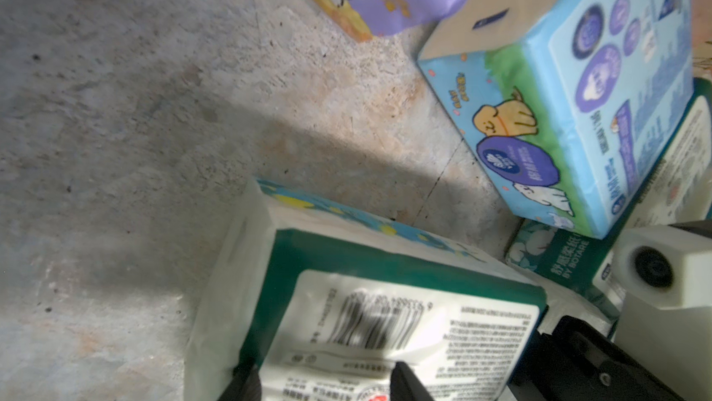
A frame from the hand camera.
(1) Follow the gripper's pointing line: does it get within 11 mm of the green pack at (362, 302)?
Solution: No.
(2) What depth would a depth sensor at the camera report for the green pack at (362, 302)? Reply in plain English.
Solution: Depth: 91 mm.
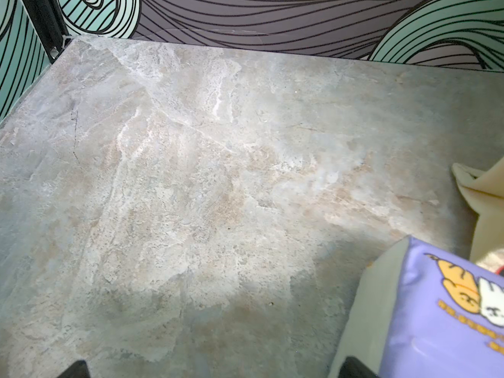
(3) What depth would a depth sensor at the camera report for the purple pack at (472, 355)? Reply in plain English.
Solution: Depth: 97 mm.
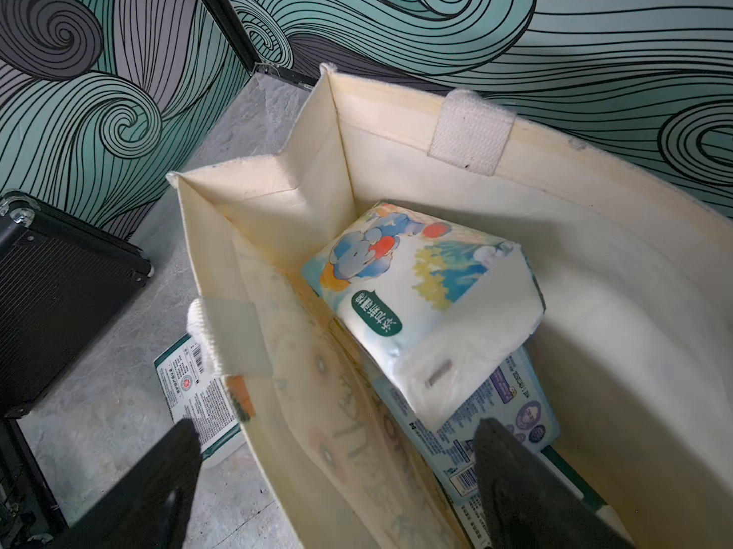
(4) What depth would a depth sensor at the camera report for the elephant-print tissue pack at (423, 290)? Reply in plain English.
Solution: Depth: 177 mm.
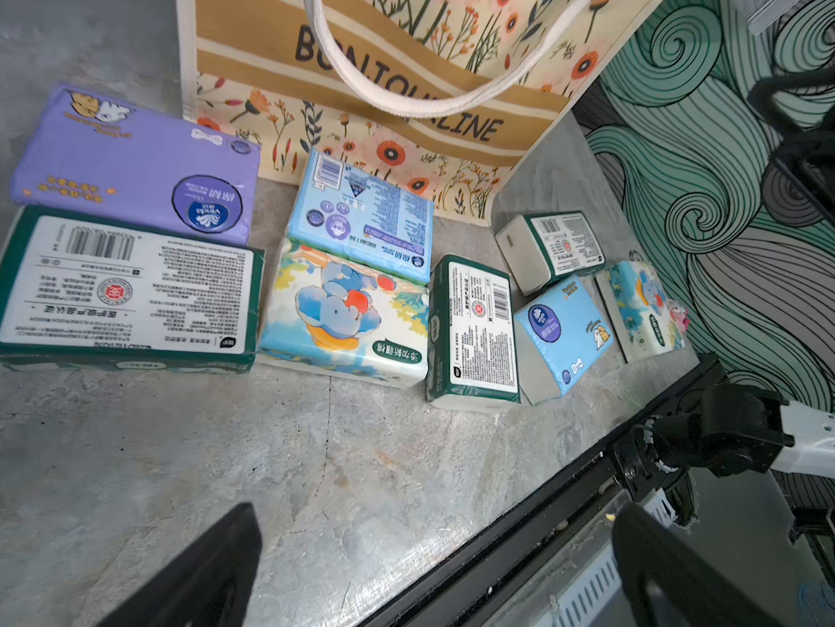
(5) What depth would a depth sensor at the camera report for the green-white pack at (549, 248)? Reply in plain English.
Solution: Depth: 469 mm.
